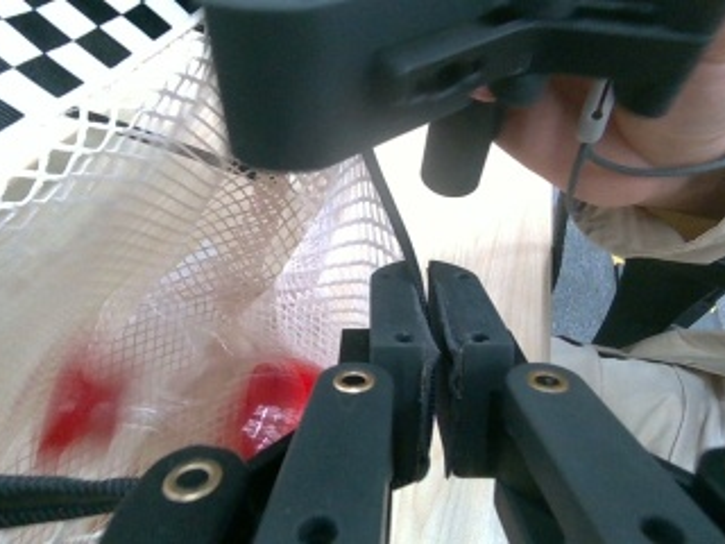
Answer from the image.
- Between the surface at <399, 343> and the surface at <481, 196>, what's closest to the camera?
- the surface at <399, 343>
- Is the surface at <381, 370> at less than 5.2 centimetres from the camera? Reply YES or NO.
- NO
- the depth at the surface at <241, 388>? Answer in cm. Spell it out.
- twenty-seven centimetres
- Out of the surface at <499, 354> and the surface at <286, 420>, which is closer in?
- the surface at <499, 354>
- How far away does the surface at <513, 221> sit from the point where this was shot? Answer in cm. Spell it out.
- forty-five centimetres
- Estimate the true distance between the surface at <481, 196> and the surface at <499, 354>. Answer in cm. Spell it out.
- forty-one centimetres
